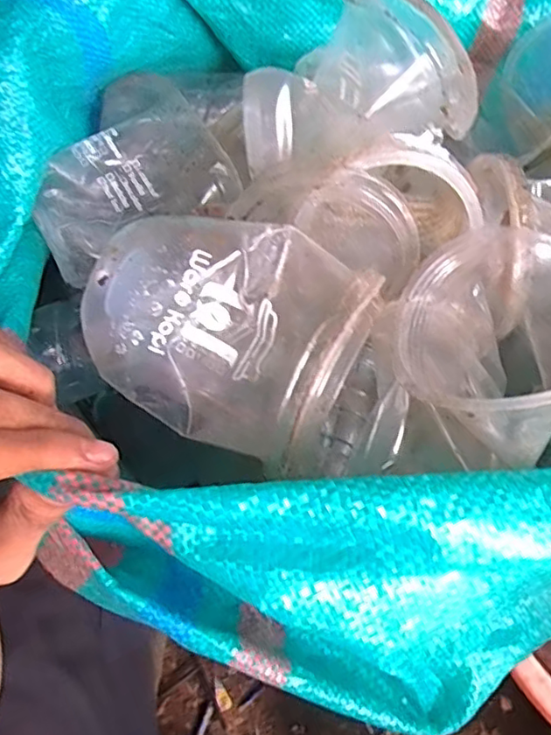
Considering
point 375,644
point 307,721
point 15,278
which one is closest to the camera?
point 375,644

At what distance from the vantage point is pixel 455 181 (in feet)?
0.827

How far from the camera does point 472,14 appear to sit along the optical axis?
1.200ft

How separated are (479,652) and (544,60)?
33.4cm

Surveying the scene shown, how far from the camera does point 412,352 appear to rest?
237 millimetres

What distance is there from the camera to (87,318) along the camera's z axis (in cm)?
23.5

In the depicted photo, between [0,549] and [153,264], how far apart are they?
11.6 centimetres

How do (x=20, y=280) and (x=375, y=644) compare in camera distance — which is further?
(x=20, y=280)

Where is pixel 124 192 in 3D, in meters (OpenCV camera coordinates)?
(-0.082, -0.095, 0.318)

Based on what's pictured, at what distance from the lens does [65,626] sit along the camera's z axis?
1.566ft

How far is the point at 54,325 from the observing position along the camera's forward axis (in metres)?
0.321

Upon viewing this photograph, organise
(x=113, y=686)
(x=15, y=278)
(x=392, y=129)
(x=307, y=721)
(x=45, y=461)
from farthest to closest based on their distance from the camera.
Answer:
1. (x=307, y=721)
2. (x=113, y=686)
3. (x=15, y=278)
4. (x=392, y=129)
5. (x=45, y=461)

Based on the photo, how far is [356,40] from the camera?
24.9 centimetres

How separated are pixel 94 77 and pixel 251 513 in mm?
286

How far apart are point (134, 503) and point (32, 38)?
22.8 cm

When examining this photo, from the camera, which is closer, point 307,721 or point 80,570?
point 80,570

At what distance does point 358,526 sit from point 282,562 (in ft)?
0.103

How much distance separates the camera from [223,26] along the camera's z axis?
1.204 feet

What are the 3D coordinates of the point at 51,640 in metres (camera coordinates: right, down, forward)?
(-0.179, 0.218, 0.469)

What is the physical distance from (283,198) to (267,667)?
0.195 metres

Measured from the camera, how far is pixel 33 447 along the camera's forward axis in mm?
186

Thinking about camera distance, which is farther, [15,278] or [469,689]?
[15,278]

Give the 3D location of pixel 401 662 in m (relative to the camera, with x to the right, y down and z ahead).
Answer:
(0.050, 0.117, 0.233)
